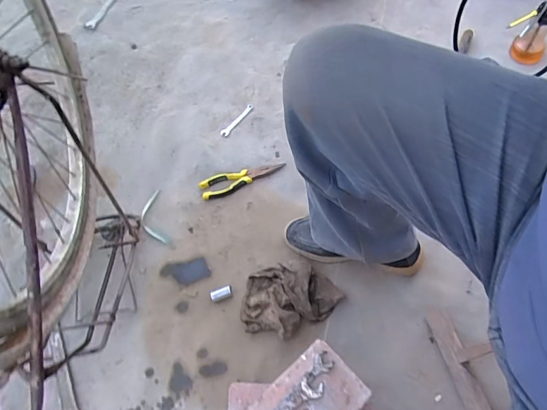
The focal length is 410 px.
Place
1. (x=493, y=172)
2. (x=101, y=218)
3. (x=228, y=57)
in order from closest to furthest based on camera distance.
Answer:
(x=493, y=172), (x=101, y=218), (x=228, y=57)

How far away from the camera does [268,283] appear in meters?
0.780

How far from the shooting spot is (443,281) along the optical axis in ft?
2.458

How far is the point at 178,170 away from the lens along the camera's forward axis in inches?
36.67

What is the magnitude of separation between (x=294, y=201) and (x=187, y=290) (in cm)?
28.0

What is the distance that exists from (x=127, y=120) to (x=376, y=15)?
2.456 ft

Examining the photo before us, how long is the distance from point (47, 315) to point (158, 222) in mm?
294

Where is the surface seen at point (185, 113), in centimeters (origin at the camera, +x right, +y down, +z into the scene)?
(-21.3, -22.2, 101.5)

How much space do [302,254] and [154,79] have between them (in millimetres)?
615

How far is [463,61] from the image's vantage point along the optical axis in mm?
375

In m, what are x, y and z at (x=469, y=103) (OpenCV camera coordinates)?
(0.176, -0.091, 0.358)

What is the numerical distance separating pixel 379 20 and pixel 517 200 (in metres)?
0.996

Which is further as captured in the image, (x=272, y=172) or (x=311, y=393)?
(x=272, y=172)

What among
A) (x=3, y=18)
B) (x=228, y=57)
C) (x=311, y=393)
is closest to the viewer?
(x=311, y=393)

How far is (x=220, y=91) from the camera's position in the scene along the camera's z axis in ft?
3.426

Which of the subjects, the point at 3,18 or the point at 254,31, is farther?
the point at 254,31

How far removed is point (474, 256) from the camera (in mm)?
376

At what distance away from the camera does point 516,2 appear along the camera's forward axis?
0.970 metres

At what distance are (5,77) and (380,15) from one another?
39.28 inches

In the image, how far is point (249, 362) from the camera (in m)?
0.716

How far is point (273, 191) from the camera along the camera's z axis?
88.8 cm

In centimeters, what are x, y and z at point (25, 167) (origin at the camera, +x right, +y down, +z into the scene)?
(-30.2, -4.5, 52.3)

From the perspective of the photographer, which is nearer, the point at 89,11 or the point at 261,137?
the point at 261,137
